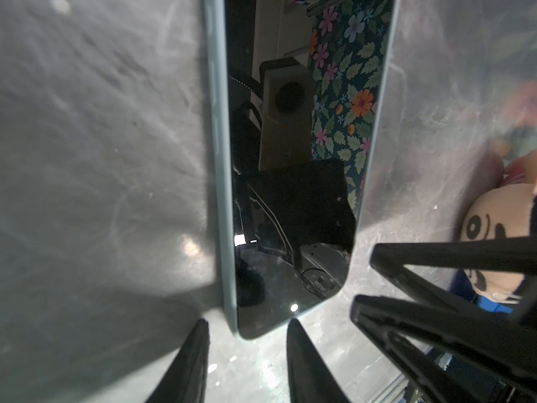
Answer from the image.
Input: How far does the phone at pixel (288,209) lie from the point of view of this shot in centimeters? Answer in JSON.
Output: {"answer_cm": 9.3}
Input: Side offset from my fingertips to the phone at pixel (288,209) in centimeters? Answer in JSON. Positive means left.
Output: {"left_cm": -1.7}
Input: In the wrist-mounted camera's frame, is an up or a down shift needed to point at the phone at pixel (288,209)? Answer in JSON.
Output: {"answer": "up"}
